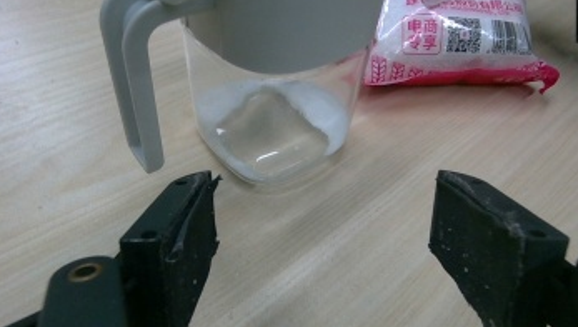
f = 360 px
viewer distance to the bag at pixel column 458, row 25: 22.2 cm
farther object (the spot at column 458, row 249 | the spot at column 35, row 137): the spot at column 35, row 137
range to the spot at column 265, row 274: 15.1 cm
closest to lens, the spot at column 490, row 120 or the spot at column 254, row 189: the spot at column 254, row 189
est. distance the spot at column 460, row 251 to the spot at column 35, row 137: 20.8 cm
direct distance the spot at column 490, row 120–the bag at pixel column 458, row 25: 6.5 cm
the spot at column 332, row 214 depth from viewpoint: 17.4 cm
